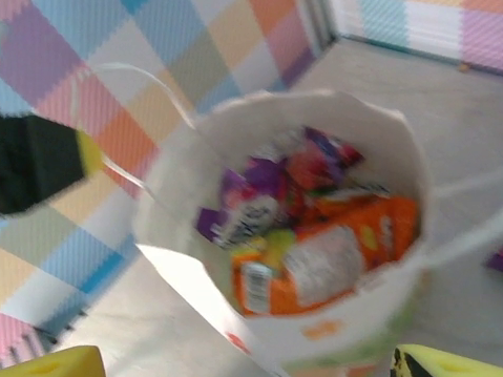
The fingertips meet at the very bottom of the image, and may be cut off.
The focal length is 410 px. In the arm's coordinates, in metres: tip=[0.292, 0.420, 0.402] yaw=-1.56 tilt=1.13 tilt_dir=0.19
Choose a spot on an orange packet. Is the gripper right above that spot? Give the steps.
Orange packet: at (329, 263)
Going straight down, the gripper lands: below the picture
Error right in the picture ~ -0.003 m
Error up in the picture ~ 0.119 m
Picture right, in the arm's axes = (cos(yaw), sin(yaw)) = (cos(-1.56), sin(-1.56)) = (0.011, -1.000)
Picture up, in the arm's axes = (-sin(yaw), cos(yaw)) = (1.000, 0.011)
Move = error right * picture right + error up * picture up = -0.003 * (0.011, -1.000) + 0.119 * (1.000, 0.011) = (0.119, 0.004) m
New position = tip + move = (0.292, 0.420) + (0.119, 0.004) = (0.411, 0.424) m
Length of the move = sqrt(0.119**2 + 0.004**2) = 0.119 m
Lined up (within 0.02 m)? 0.119 >= 0.02, so no
